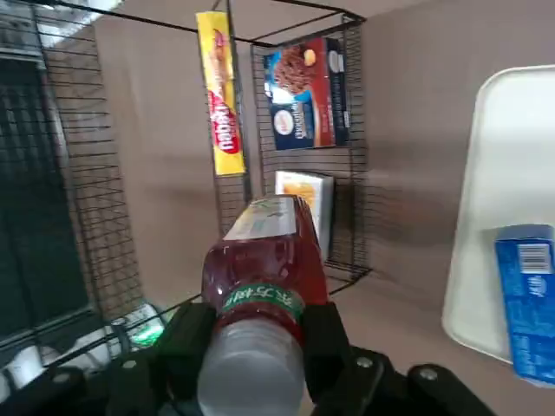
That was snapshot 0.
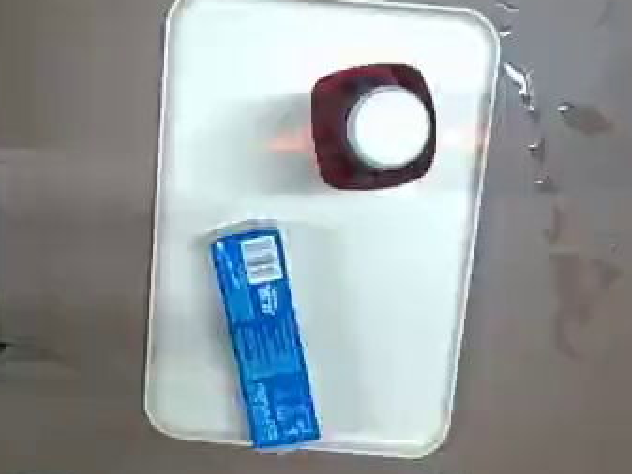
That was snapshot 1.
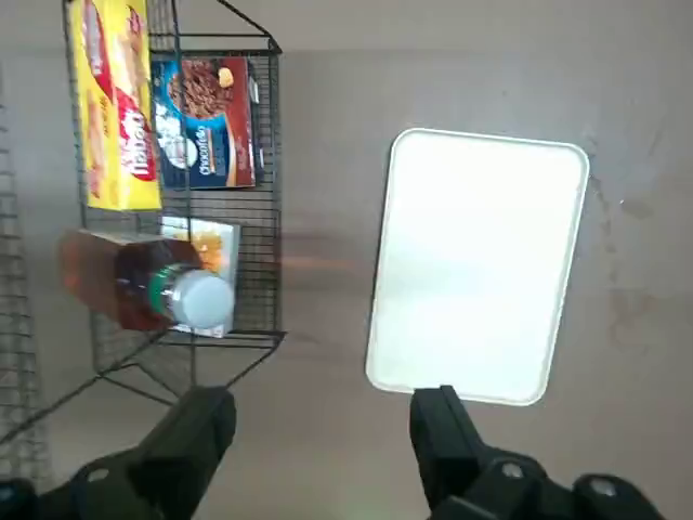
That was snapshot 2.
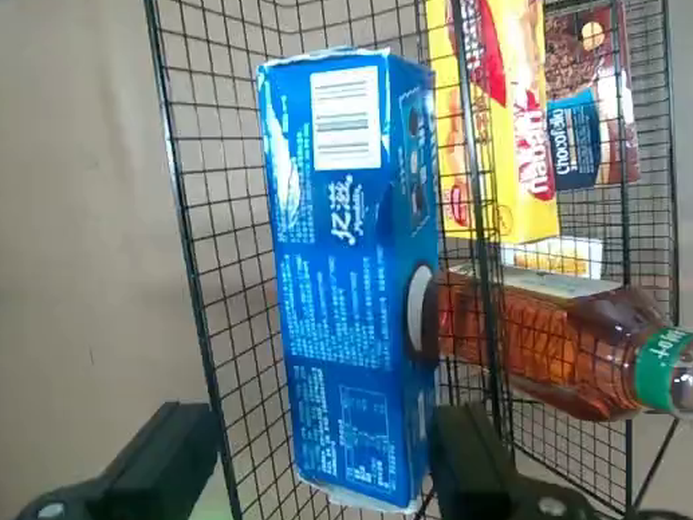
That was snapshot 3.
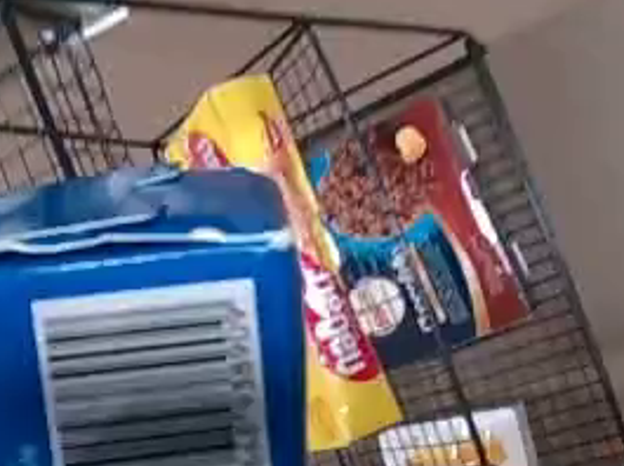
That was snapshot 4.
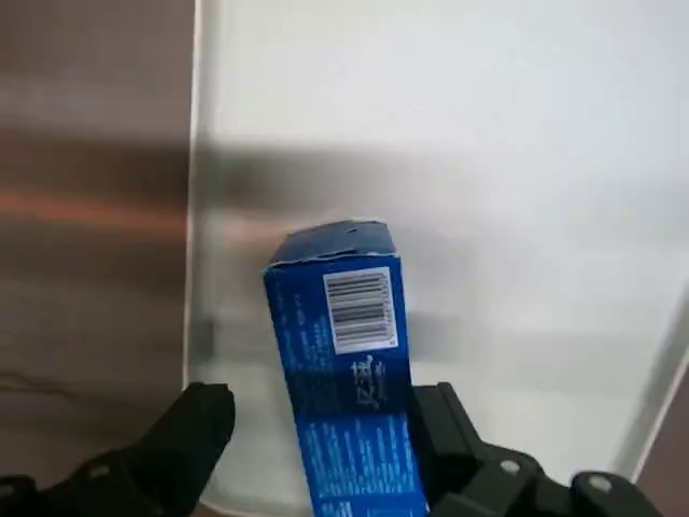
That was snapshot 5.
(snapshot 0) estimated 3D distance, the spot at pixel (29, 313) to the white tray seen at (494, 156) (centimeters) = 191.9
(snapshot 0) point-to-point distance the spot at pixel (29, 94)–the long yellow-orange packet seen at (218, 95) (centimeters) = 145.2
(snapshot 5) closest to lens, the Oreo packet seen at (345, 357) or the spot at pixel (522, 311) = Oreo packet seen at (345, 357)
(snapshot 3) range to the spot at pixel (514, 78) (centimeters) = 32.8
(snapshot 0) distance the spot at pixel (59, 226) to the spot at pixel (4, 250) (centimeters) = 22.3
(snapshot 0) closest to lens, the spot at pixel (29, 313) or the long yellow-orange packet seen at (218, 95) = long yellow-orange packet seen at (218, 95)
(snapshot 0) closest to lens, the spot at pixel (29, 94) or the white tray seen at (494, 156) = white tray seen at (494, 156)
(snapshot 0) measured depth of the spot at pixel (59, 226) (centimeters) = 158.4
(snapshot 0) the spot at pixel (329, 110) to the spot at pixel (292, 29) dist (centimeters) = 18.5
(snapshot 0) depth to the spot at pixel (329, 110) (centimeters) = 49.0
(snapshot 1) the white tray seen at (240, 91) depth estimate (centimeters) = 59.2
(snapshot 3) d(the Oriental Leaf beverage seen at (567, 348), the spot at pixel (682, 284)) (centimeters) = 30.4
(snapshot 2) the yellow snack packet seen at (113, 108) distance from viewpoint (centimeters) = 36.6
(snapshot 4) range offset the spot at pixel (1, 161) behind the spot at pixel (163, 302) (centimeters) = 71.8
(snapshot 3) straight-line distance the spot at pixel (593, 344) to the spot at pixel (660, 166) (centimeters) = 30.7
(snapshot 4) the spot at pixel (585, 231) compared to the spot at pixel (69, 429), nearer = spot at pixel (69, 429)
